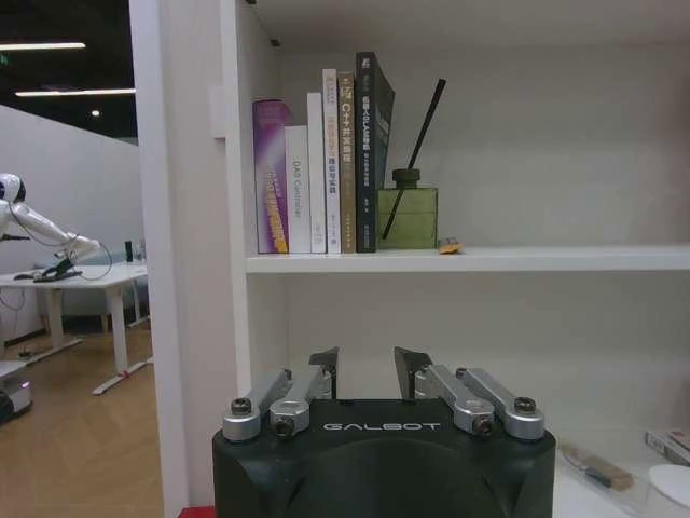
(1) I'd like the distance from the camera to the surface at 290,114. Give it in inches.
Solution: Measured from the camera, the surface at 290,114 is 22.7 inches away.
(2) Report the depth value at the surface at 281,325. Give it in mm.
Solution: The camera is separated from the surface at 281,325 by 737 millimeters.
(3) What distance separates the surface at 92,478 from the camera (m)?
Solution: The surface at 92,478 has a depth from the camera of 1.887 meters.
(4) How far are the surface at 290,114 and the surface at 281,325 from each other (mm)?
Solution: Measured in 3D, the distance from the surface at 290,114 to the surface at 281,325 is 349 millimeters.
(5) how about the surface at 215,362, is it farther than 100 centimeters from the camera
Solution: No
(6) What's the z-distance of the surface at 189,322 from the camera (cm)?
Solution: The surface at 189,322 lies at roughly 80.2 centimeters from the camera.
